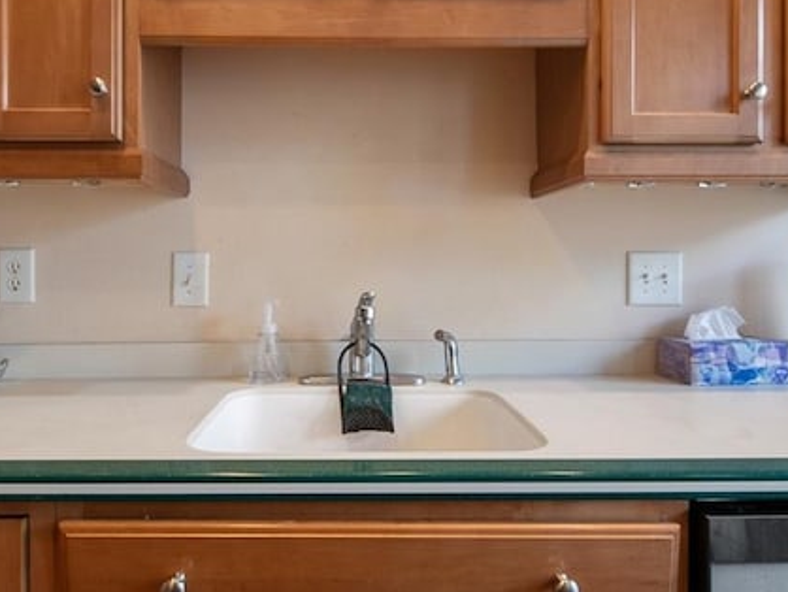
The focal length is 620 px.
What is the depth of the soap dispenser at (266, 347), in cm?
135.8
